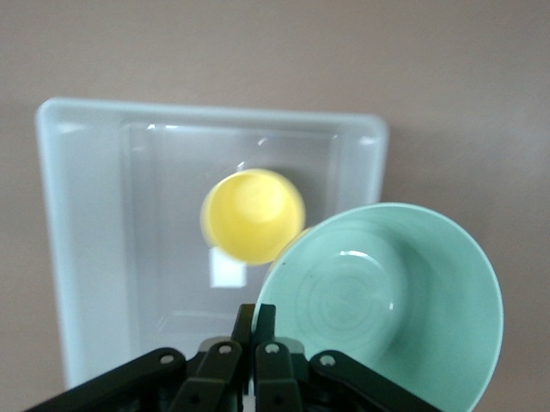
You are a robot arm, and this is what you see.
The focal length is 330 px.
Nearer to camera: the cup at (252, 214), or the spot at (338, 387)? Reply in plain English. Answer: The spot at (338, 387) is in front.
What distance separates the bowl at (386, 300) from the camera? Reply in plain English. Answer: Roughly 19.7cm from the viewpoint.
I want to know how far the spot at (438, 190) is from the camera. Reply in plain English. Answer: About 34.4cm.
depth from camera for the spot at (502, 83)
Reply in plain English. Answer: Around 32.0cm.
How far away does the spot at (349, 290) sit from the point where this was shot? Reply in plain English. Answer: Its depth is about 19.6cm.
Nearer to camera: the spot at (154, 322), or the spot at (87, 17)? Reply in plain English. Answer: The closer one is the spot at (87, 17).
